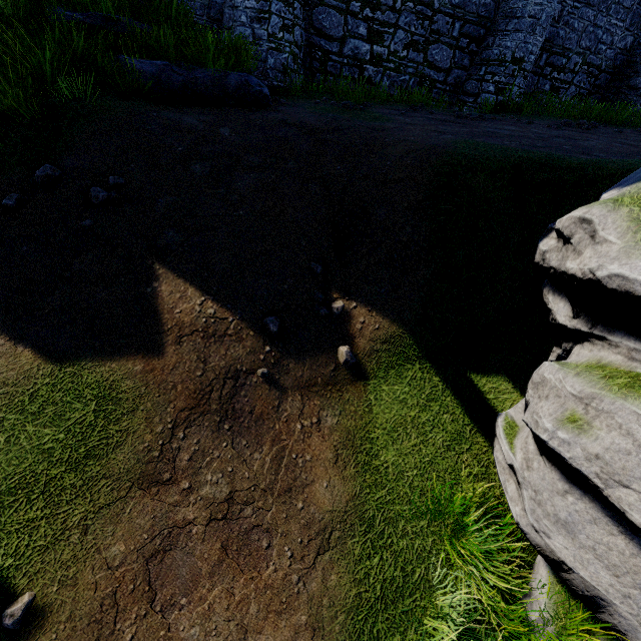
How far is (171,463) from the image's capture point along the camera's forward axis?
4008 mm

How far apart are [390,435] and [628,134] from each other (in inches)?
492

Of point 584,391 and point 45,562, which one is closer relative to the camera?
point 584,391

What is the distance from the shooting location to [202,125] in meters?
6.81

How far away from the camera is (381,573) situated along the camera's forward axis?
4.09 metres

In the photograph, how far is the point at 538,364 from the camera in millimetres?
5168

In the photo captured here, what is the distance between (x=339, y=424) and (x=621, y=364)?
3445 mm

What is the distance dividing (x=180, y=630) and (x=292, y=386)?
116 inches

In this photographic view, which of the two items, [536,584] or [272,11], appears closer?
[536,584]

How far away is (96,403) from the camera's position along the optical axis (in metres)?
4.05

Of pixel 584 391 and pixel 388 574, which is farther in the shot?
pixel 388 574

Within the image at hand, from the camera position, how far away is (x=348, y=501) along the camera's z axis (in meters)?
4.45

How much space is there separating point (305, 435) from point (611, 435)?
3454mm

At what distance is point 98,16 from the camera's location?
659 cm

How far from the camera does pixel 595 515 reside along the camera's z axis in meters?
2.97

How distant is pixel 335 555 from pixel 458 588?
169 centimetres

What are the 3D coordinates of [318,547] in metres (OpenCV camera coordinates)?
(-0.02, 2.86, 4.04)

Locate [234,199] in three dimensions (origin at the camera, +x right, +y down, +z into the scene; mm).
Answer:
(-1593, -2245, 5961)

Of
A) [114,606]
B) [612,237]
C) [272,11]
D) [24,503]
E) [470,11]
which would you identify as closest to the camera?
[612,237]

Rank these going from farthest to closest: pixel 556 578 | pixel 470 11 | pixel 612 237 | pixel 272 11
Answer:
pixel 470 11 → pixel 272 11 → pixel 556 578 → pixel 612 237

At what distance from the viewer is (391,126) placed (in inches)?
306

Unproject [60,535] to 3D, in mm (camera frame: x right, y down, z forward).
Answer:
(-2731, 2257, 3367)

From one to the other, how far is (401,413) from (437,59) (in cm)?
1543
